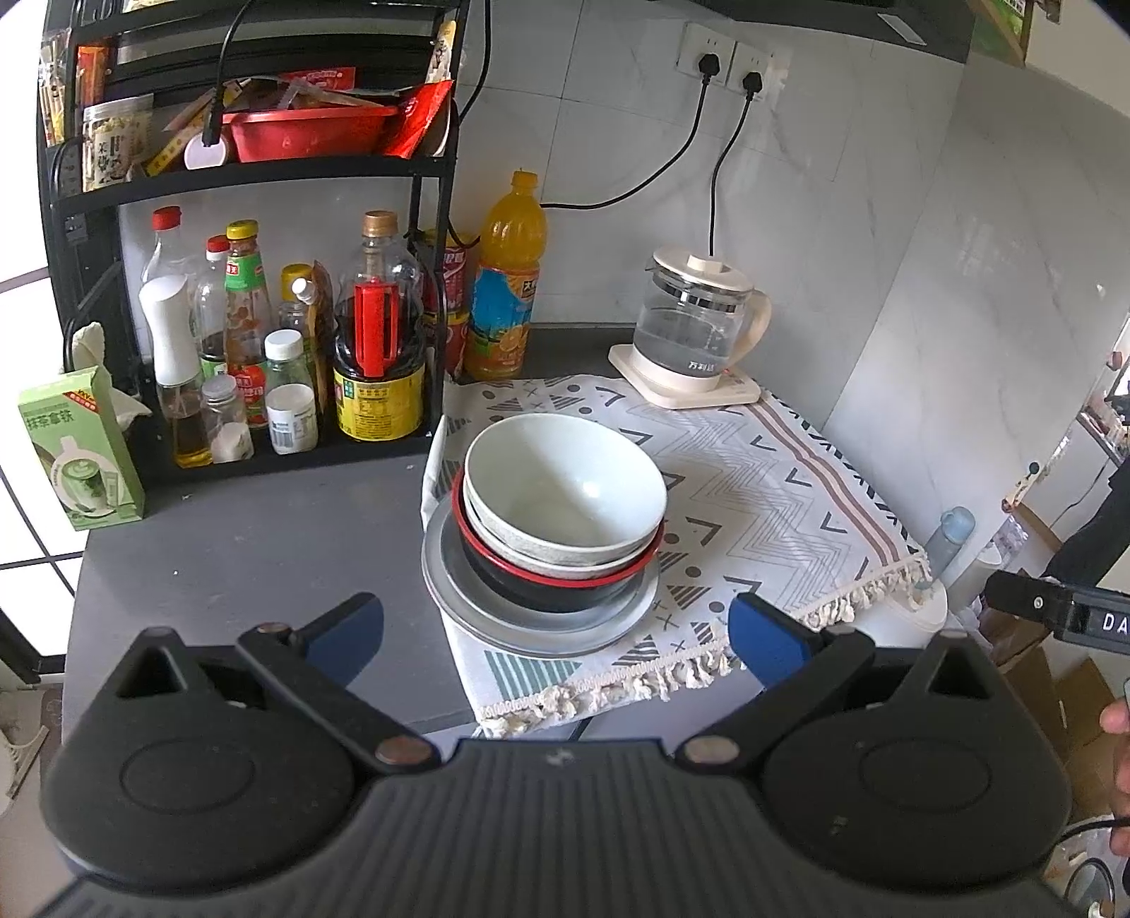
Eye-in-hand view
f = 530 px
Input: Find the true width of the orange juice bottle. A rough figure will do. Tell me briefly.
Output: Maybe 8 cm.
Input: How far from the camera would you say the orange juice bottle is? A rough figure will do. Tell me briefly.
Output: Close to 61 cm.
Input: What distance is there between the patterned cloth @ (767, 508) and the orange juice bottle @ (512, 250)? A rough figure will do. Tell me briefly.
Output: Approximately 45 cm.
